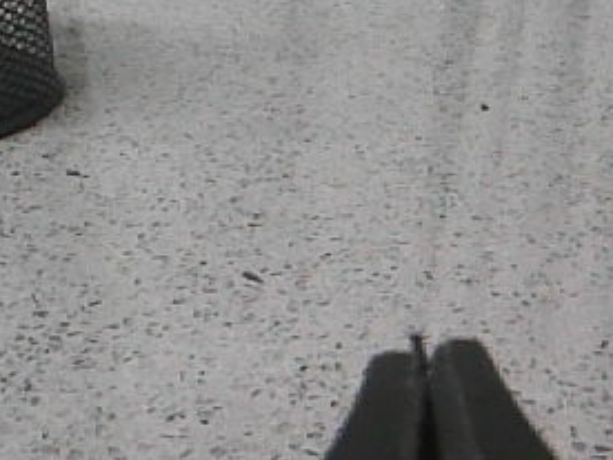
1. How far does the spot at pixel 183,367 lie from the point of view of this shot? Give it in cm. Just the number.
24.8
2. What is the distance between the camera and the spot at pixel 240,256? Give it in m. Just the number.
0.286
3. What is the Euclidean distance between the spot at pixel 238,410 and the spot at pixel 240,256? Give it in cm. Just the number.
5.9
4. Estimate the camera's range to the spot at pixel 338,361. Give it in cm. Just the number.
24.8
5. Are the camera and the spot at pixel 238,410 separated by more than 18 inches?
No.
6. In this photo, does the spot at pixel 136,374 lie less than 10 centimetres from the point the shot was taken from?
No.
